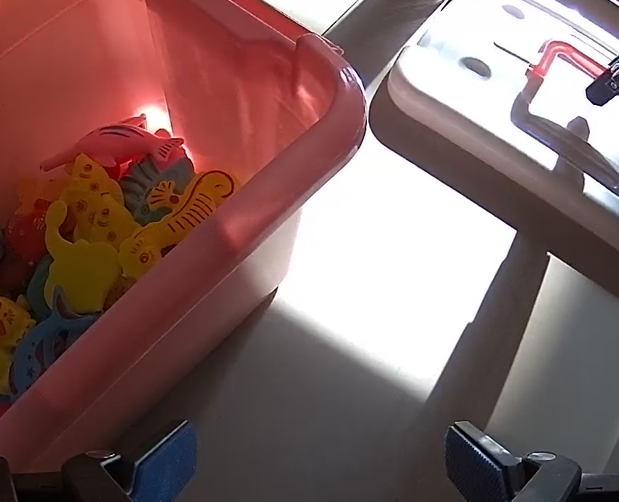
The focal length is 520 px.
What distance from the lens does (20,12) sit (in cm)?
21.0

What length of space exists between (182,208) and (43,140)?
4.30 inches

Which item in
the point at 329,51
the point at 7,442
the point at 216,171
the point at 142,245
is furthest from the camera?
the point at 216,171

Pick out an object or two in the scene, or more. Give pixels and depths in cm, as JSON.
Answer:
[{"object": "open pink plastic storage bin", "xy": [42, 135], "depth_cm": 27.6}]

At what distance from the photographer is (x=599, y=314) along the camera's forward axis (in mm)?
307

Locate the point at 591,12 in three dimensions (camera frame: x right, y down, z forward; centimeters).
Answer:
(27.9, -24.9, 42.4)

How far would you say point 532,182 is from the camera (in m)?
0.334

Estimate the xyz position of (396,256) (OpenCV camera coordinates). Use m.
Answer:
(0.054, 0.003, 0.318)

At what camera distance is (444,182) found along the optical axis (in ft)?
1.112

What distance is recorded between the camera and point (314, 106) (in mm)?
184

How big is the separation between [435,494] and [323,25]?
1.155 feet

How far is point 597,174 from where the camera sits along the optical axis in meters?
0.324

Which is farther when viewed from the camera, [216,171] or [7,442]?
[216,171]

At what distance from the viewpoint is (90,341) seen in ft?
0.427

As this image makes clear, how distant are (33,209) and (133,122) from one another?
85mm

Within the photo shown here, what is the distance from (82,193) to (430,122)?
9.06 inches

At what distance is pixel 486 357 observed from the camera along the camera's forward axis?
0.295m

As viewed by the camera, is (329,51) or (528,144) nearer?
(329,51)
